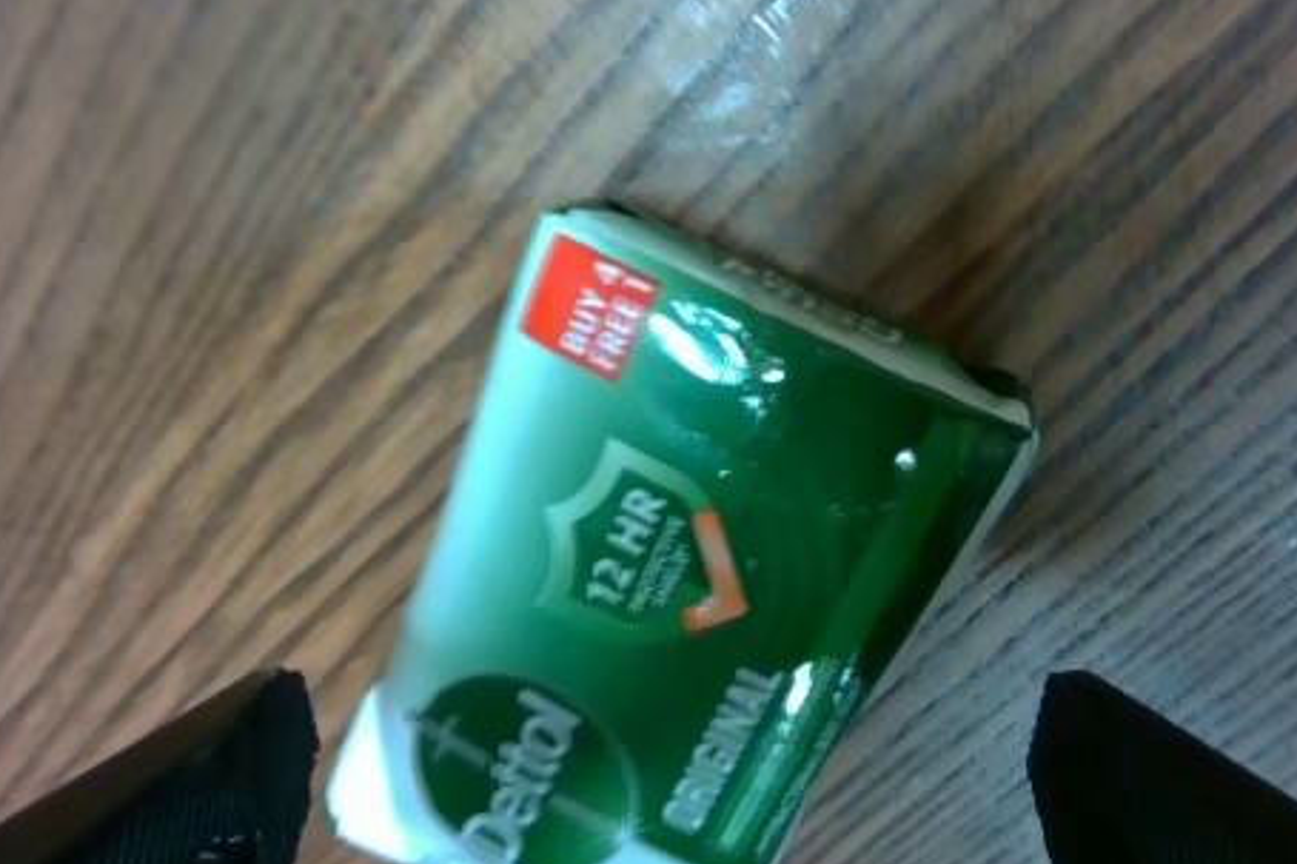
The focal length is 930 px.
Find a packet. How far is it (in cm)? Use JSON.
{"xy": [739, 471], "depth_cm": 8.9}
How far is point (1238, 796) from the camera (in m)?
0.066
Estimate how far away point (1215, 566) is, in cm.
11.0
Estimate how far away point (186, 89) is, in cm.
12.7
